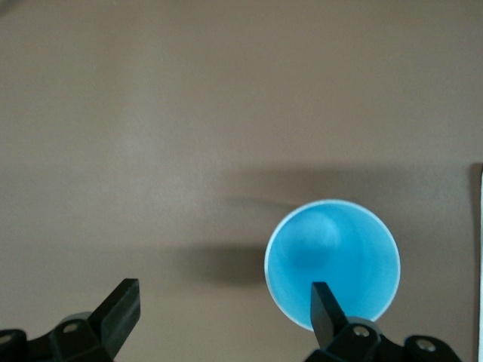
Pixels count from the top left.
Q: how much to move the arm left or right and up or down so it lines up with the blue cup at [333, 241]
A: right by 85 mm, up by 7 mm
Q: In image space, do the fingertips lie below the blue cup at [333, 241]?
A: yes
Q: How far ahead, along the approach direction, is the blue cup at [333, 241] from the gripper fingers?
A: 81 mm
